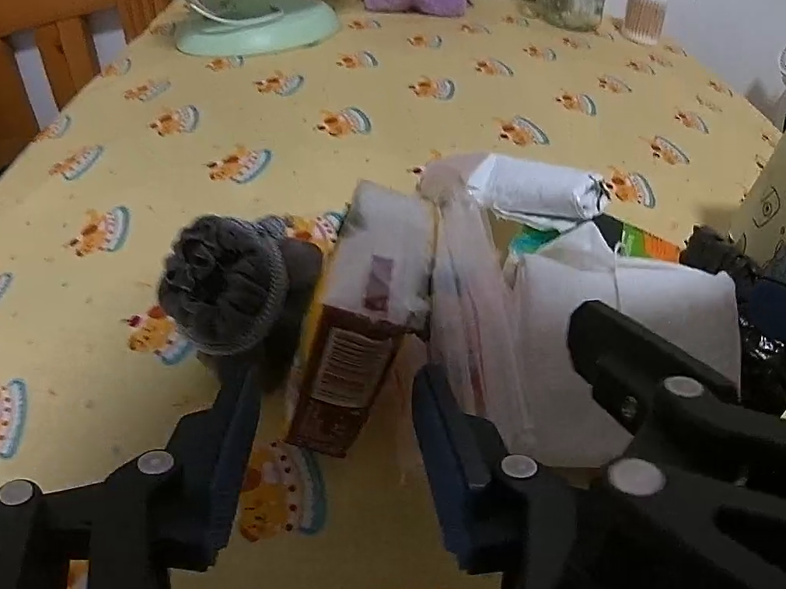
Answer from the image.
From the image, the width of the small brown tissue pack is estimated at 20 millimeters.
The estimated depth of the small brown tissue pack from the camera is 99 millimeters.
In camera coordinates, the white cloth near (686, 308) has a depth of 127 millimeters.
